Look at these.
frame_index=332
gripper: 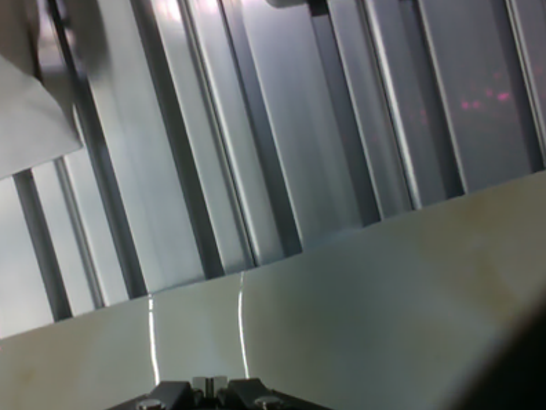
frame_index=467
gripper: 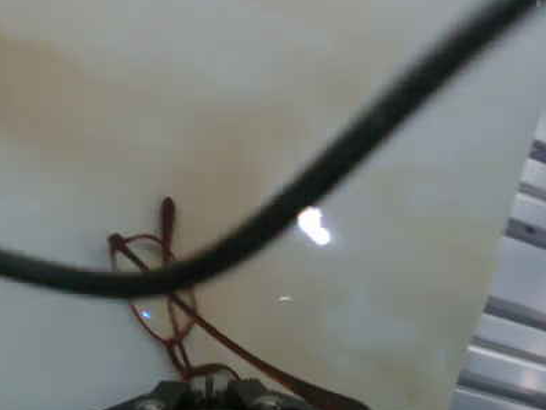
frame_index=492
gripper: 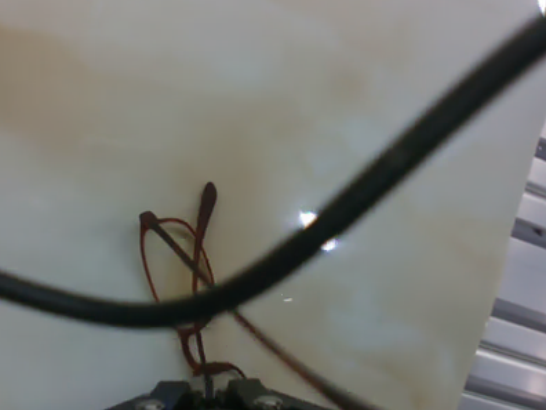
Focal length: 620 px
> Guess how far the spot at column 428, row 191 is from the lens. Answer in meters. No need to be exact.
about 0.30 m
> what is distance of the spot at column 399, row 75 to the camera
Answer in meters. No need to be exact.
about 0.29 m
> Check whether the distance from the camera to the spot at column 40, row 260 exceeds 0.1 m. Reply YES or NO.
YES
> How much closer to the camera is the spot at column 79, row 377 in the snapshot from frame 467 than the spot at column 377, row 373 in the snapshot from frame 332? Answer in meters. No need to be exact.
0.05 m
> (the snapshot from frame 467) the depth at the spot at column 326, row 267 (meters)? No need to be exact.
about 0.29 m
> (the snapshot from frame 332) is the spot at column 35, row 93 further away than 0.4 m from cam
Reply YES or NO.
NO
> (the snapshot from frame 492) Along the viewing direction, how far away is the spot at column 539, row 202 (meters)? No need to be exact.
about 0.31 m
